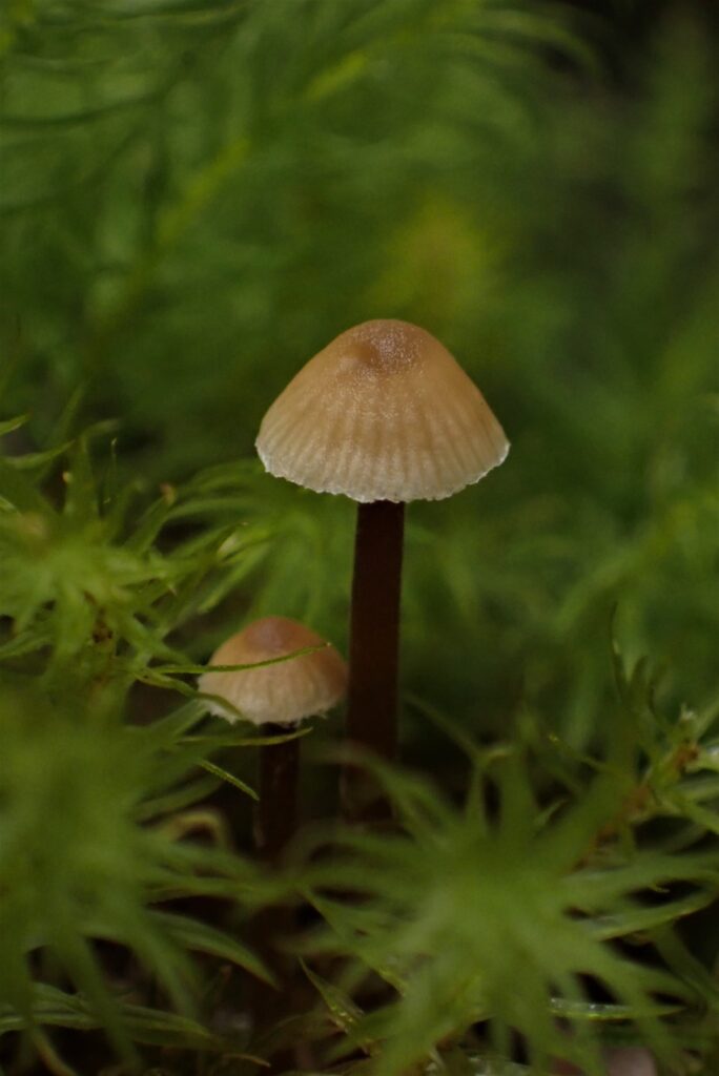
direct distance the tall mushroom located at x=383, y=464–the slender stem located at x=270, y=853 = 2.8 centimetres
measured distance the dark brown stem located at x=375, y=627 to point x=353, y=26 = 4.8 centimetres
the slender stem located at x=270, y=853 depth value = 11.1 centimetres
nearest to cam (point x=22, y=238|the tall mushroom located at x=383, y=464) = the tall mushroom located at x=383, y=464
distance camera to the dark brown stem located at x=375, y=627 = 10.6 centimetres
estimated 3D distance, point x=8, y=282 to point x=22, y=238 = 0.4 centimetres
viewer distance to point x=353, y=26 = 12.9 centimetres
